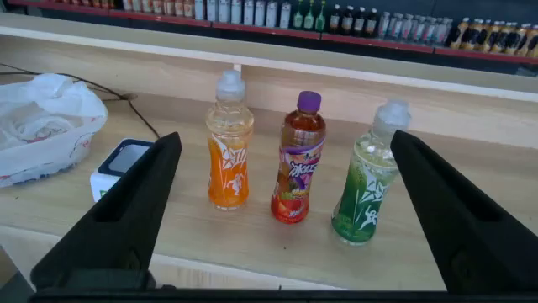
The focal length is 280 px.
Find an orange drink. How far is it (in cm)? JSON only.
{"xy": [230, 160], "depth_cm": 37.8}
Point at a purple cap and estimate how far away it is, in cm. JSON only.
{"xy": [309, 102], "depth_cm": 27.5}
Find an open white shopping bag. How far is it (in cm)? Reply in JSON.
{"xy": [42, 122], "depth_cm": 58.2}
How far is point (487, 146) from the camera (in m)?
0.61
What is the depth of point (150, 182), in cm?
9.2
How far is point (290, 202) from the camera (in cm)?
38.4
